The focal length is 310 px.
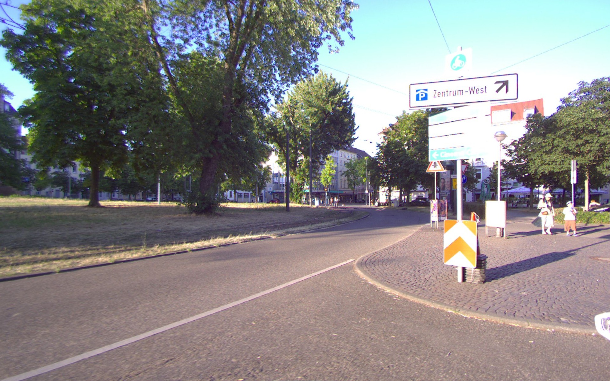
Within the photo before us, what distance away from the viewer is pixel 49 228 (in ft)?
36.9

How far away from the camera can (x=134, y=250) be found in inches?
337

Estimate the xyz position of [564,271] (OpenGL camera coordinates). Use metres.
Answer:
(5.03, -1.48, -6.11)

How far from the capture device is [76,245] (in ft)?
30.7

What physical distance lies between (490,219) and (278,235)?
767 centimetres

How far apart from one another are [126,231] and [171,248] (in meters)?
4.39

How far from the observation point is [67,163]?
19791 millimetres

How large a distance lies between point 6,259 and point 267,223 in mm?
10257

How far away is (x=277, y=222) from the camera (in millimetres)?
17673

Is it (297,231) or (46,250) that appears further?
(297,231)

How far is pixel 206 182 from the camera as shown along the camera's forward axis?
18927mm

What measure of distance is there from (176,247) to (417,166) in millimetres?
29639

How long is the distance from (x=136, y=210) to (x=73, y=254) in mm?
11148

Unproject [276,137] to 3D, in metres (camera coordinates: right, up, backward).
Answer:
(-4.33, 7.51, -44.30)

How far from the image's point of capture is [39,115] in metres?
17.4

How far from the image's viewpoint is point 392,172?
4763cm

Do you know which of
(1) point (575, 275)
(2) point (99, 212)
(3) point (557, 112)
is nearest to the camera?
(1) point (575, 275)

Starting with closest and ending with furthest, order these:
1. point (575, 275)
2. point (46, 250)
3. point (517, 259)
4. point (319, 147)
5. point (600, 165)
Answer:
point (575, 275) → point (517, 259) → point (46, 250) → point (600, 165) → point (319, 147)

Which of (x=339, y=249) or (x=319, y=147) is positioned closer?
(x=339, y=249)

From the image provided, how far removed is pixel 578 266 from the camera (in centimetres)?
654

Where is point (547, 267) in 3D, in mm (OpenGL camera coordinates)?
(4877, -1463, -6339)

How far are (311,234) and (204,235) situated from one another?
4.06 meters

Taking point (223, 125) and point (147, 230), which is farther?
point (223, 125)
